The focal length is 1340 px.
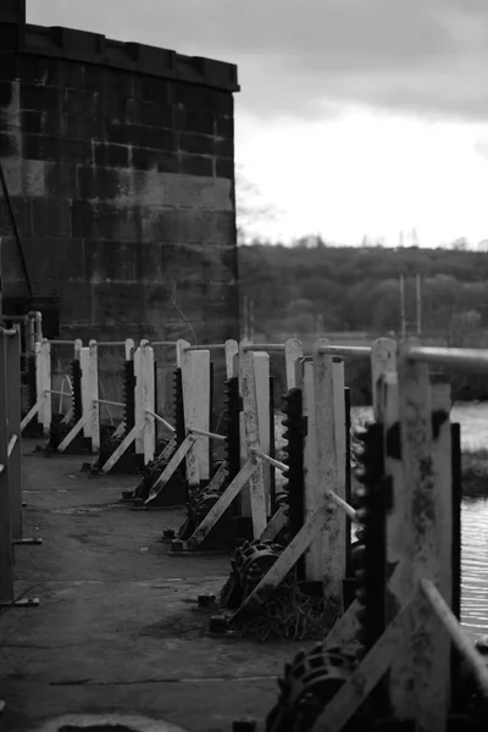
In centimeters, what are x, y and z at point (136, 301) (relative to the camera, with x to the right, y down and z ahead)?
(-183, -108, 2266)

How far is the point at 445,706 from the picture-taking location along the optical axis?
158 inches

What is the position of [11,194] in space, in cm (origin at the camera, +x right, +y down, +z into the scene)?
(-368, -272, 2123)

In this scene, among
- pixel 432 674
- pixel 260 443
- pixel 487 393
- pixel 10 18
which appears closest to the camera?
pixel 432 674

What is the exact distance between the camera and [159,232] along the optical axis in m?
22.9

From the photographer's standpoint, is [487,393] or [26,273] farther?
[487,393]

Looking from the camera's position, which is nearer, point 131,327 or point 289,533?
point 289,533

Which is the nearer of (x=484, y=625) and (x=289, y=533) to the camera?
(x=289, y=533)

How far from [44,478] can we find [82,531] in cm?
399

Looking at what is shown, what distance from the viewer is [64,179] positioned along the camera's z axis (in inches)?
854

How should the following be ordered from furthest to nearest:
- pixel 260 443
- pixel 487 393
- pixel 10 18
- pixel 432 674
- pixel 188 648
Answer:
pixel 487 393
pixel 10 18
pixel 260 443
pixel 188 648
pixel 432 674

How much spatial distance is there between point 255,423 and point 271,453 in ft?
1.15

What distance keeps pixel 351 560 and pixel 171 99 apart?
1778cm

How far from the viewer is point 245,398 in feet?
27.5

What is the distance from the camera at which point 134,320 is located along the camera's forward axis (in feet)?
74.4

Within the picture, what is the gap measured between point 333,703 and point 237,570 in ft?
8.71

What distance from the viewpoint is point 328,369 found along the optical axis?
622 centimetres

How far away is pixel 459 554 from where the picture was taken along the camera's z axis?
4105 millimetres

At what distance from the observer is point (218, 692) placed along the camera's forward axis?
5.37m

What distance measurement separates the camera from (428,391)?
13.2 feet

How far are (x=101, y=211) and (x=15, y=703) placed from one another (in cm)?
1741

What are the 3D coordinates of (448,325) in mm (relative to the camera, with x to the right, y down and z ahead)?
(6922, -1384, 45375)

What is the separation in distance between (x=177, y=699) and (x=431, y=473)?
1774 millimetres
